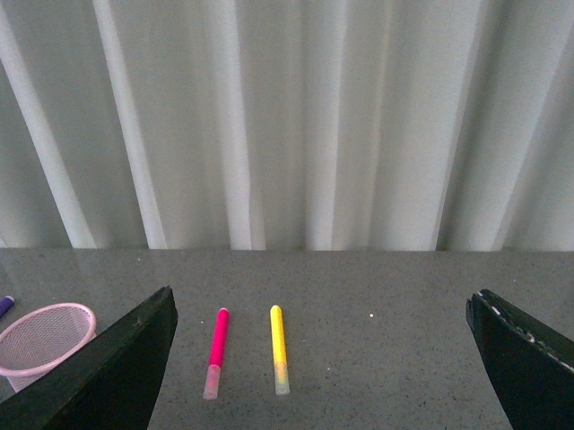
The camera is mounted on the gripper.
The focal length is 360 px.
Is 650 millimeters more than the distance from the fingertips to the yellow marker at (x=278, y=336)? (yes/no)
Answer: Yes.
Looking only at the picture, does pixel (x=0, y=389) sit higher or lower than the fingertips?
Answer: Lower.
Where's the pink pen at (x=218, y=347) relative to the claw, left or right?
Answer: Left.
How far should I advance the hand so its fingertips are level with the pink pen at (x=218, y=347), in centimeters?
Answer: 23 centimeters.
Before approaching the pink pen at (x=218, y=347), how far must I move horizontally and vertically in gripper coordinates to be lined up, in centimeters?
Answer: Left: 10 centimeters, down: 29 centimeters.
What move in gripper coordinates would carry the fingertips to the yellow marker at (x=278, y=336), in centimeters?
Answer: Left: 2 centimeters, down: 29 centimeters, forward: 25 centimeters.
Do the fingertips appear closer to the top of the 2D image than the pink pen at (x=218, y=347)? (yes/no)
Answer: Yes.
